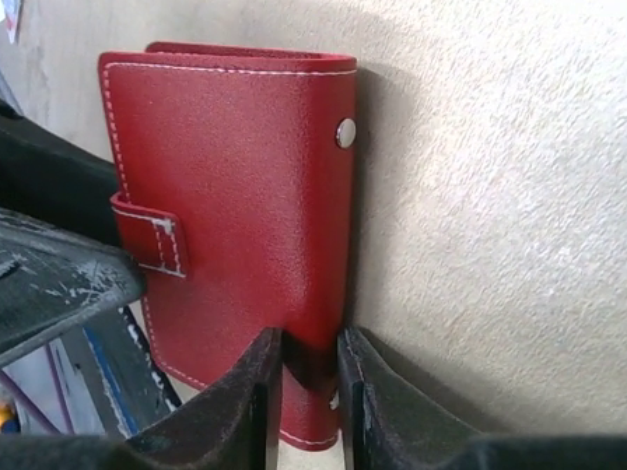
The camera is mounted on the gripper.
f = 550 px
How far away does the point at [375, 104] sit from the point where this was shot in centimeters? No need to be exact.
13 cm
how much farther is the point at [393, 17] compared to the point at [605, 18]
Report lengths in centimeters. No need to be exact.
4 cm
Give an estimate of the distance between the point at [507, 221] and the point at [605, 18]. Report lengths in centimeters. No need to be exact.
4 cm
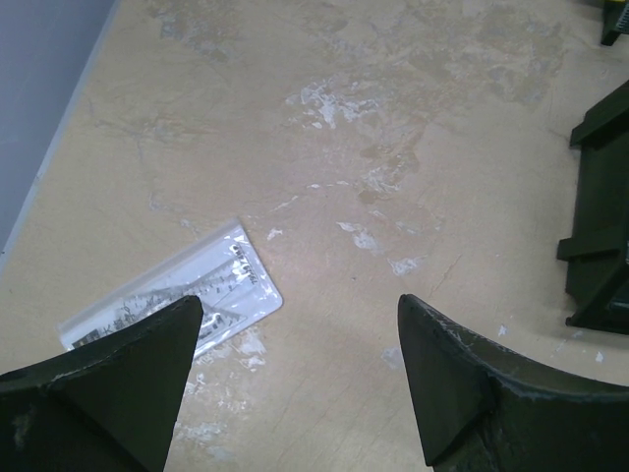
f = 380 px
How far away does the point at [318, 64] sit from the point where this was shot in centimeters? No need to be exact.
33 cm
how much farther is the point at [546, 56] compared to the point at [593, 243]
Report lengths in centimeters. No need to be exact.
7 cm
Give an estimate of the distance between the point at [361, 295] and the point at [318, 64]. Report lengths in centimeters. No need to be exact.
20 cm
